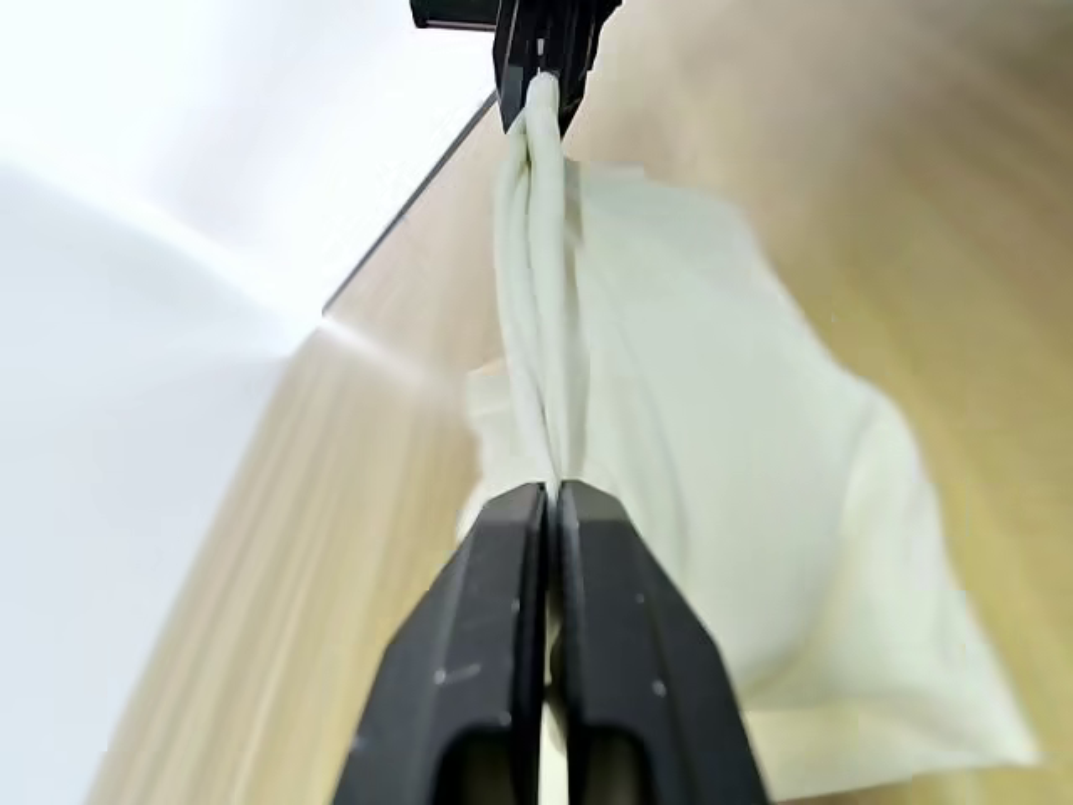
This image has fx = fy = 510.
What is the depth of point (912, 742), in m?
0.110
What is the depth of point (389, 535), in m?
0.336
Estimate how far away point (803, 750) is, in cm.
12.3
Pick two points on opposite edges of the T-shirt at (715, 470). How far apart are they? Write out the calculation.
True size ≈ 15.4 cm
Edge pixels: (496, 292), (1029, 726)
Size in pixels = √((1029 − 496)² + (726 − 292)²) = 687 px
